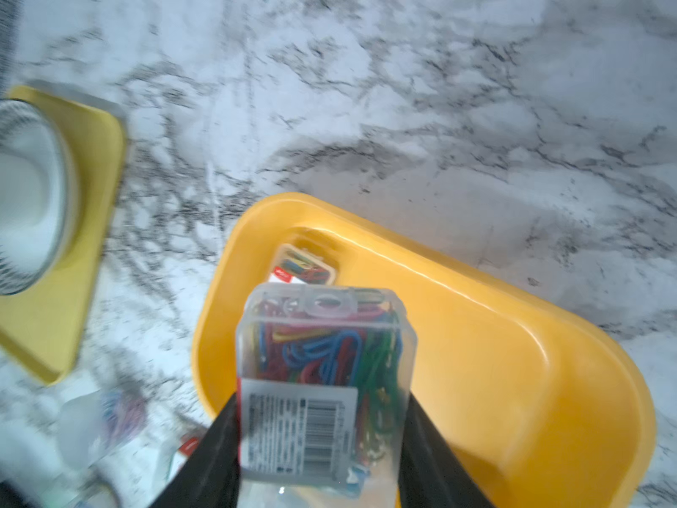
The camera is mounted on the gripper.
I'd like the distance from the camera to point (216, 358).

Roughly 21.3 cm.

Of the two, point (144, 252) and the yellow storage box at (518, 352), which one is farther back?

Point (144, 252).

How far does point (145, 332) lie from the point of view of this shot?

Roughly 28.9 cm.

